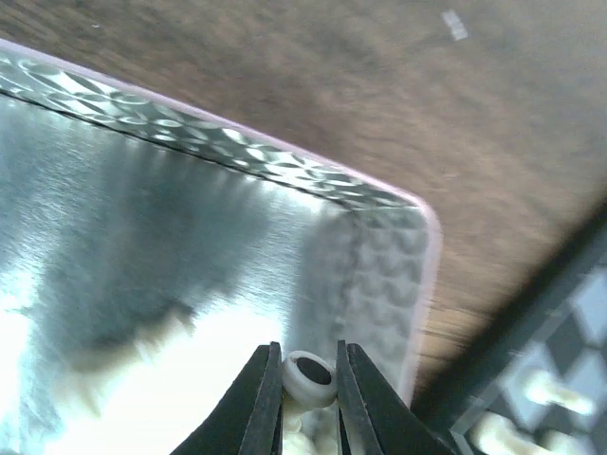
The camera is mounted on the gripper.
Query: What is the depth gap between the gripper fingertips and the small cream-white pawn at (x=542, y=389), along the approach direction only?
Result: 2.2 inches
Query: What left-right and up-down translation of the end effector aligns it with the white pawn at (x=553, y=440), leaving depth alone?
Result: 4.8 inches right, then 3.9 inches down
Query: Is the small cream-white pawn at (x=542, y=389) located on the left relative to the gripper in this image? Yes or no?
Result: no
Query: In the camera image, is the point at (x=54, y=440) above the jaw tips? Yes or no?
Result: no
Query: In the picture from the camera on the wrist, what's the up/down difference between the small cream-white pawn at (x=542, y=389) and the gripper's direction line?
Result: 2.8 inches down
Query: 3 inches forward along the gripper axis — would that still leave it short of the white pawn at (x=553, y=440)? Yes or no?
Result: no
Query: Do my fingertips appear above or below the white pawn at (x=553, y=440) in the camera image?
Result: above
